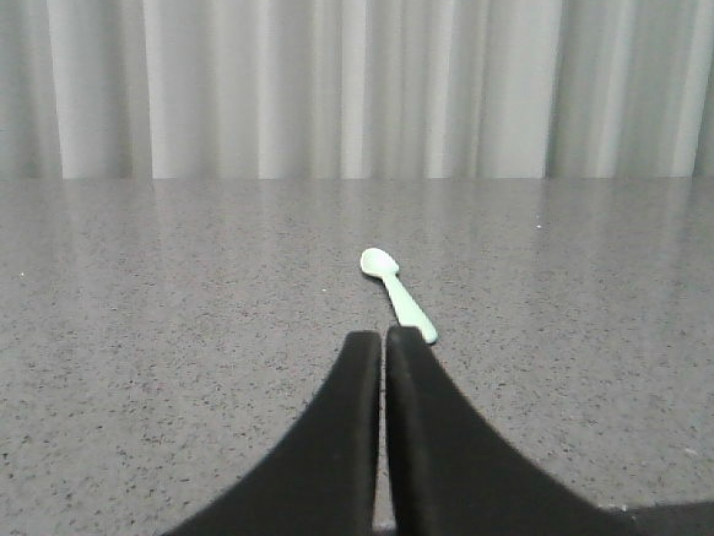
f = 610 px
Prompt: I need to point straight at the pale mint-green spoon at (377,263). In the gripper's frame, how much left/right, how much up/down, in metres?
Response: 0.004 m to the right, 0.156 m down

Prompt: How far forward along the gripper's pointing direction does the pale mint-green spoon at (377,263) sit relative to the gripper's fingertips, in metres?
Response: 0.366 m

